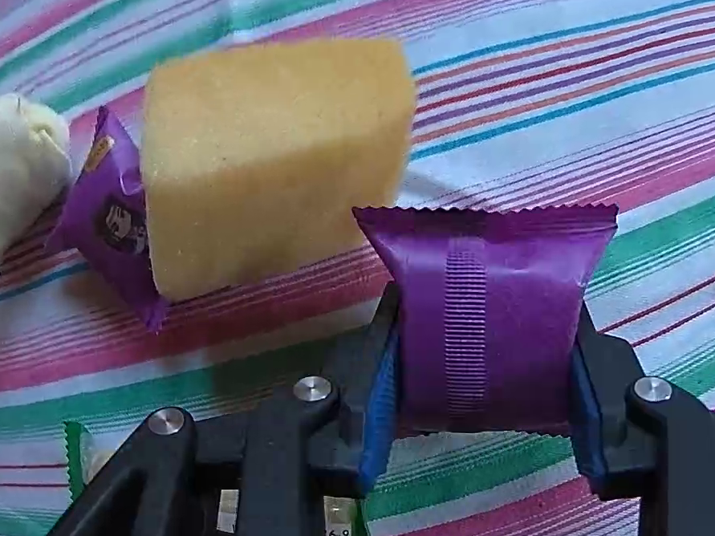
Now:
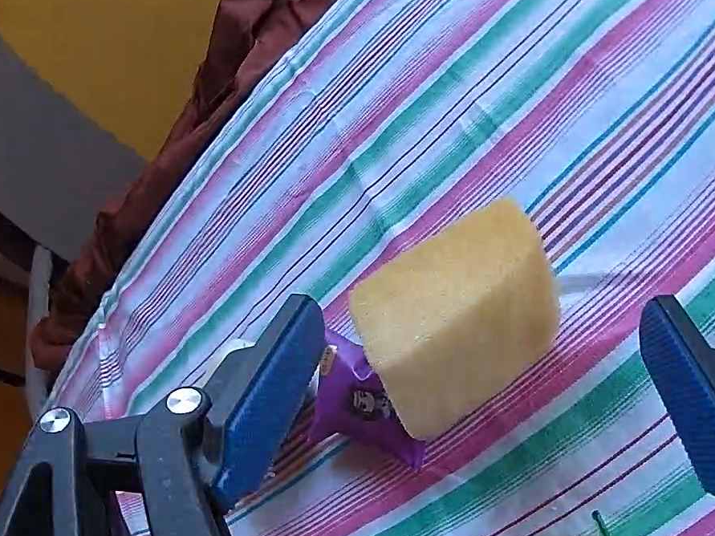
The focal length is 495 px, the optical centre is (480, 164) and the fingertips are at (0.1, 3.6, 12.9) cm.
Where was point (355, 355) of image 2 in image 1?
[130, 158]
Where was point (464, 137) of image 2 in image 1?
out of view
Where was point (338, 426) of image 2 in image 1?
[79, 242]
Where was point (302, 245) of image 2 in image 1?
[133, 15]
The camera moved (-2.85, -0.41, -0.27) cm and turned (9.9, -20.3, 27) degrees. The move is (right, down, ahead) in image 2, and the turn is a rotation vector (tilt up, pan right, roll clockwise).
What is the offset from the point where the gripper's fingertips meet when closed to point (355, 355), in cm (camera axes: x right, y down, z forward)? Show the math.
Match in image 1: (130, 158)
Lens distortion: too large to triangulate
Depth ≈ 19.4 cm
Right of the camera ≈ -5.3 cm
Down from the camera ≈ 8.1 cm
Offset = (right, down, depth) - fingertips = (-5.3, 8.1, 19.4) - (0.1, 3.6, 12.9) = (-5.4, 4.5, 6.5) cm
If I closed now, would that point be between the fingertips? no
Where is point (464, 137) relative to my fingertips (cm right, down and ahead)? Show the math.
Match in image 1: out of view, so can't triangulate
Depth ≈ 25.1 cm
Right of the camera = (x - centre x) × depth / focal length = (464 - 480) × 25.1 / 495 = -0.8 cm
Down from the camera = (y - centre y) × depth / focal length = (137 - 164) × 25.1 / 495 = -1.4 cm
Offset = (right, down, depth) - fingertips = (-0.8, -1.4, 25.1) - (0.1, 3.6, 12.9) = (-0.9, -5.0, 12.2) cm
If I closed now, would that point be between the fingertips? no
